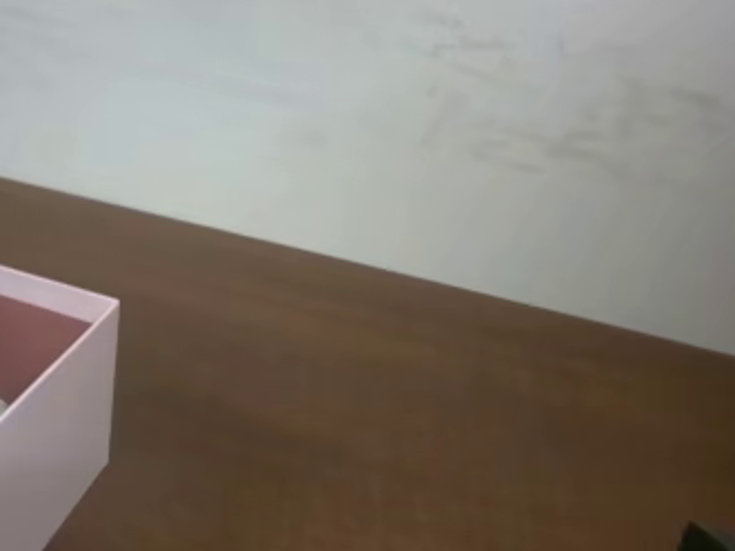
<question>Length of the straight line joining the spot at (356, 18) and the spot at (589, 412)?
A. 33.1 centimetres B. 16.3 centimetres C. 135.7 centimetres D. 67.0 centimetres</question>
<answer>A</answer>
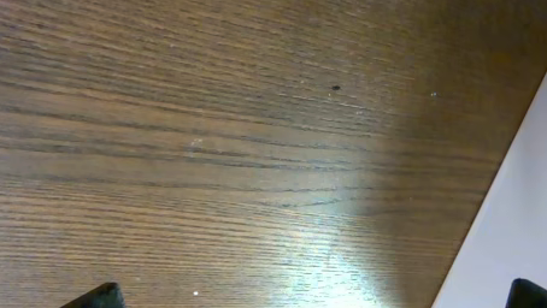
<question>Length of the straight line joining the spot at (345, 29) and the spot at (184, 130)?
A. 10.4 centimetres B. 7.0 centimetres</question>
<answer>B</answer>
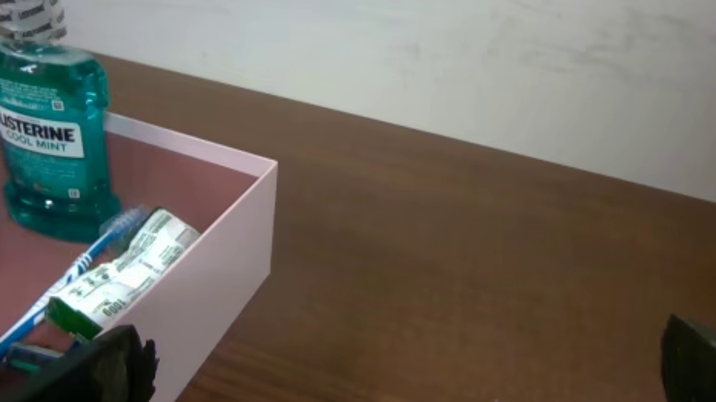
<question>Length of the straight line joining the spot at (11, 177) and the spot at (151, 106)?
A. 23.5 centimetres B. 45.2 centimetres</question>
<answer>A</answer>
